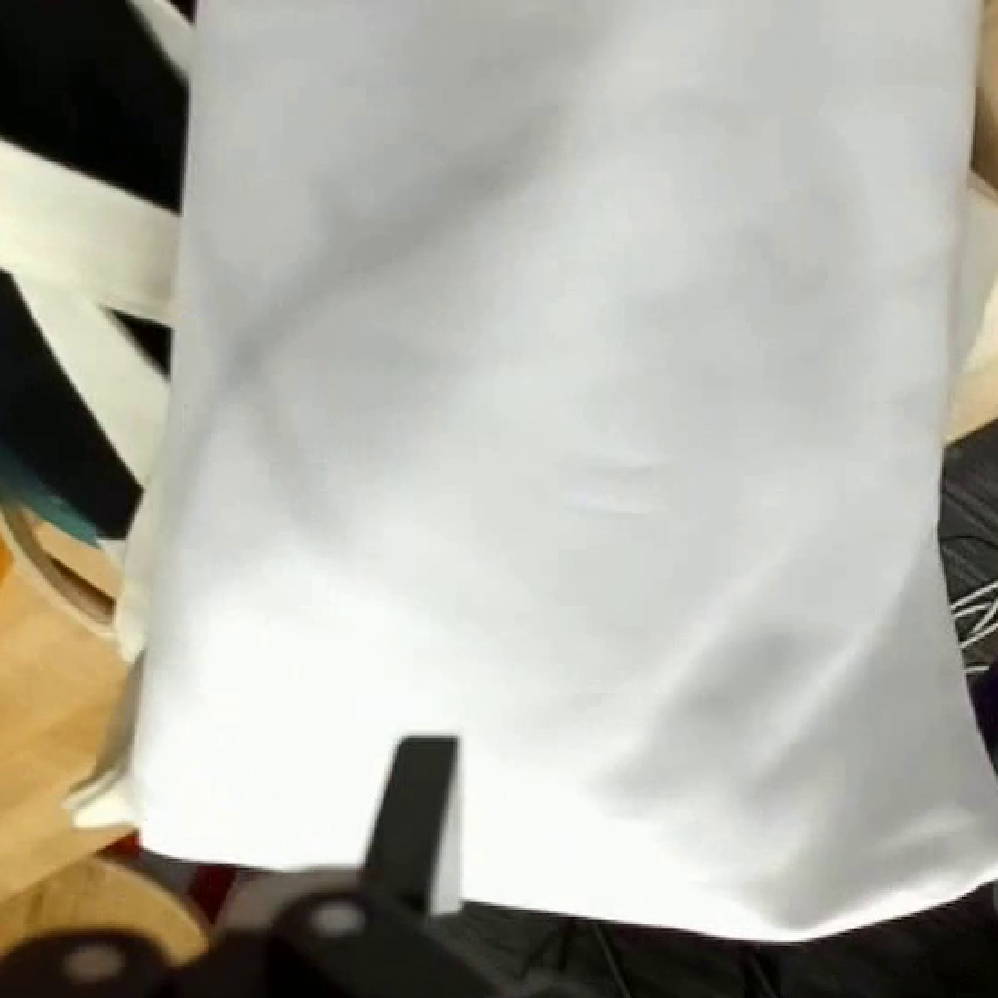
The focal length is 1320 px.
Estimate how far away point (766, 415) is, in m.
0.28
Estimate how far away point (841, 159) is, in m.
0.27
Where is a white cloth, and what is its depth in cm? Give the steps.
Position in the image: (582, 277)
Edge pixels: (159, 470), (937, 470)
Size in the image = 937 − 159 = 778 px
Physical size ≈ 16.9 cm
Depth = focal length × physical size / size in the image = 1320 × 16.9 / 778 = 28.7 cm
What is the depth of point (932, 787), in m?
0.33
